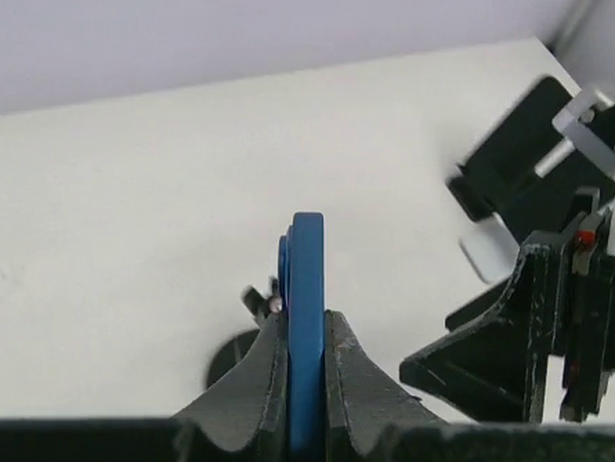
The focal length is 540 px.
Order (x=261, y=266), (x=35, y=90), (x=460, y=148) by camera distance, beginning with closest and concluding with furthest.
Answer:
(x=261, y=266)
(x=35, y=90)
(x=460, y=148)

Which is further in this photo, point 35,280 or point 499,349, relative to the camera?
point 35,280

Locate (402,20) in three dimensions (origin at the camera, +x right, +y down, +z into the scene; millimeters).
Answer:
(133, -293, 768)

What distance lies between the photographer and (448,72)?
0.820 m

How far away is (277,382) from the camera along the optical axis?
3.66 inches

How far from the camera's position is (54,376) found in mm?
500

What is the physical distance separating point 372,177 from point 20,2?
42.7 centimetres

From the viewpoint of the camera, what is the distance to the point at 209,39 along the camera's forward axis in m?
0.680

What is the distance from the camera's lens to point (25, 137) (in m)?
0.650

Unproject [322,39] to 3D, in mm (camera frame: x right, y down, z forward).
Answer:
(21, -257, 744)

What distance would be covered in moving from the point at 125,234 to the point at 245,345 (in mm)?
185

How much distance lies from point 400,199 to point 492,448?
651mm

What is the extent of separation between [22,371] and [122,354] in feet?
0.293

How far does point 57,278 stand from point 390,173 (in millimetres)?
406

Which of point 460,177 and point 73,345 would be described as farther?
point 460,177

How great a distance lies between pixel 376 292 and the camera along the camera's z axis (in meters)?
0.596

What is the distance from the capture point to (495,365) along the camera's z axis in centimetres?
25.9

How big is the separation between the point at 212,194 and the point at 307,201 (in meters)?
0.112

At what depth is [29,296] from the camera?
21.29 inches

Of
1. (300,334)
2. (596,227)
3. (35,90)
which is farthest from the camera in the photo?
(35,90)

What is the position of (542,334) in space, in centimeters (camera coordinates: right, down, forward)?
(10.2, 4.5, 23.0)

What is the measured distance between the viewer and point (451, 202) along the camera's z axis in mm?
681

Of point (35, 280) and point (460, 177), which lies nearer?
point (35, 280)
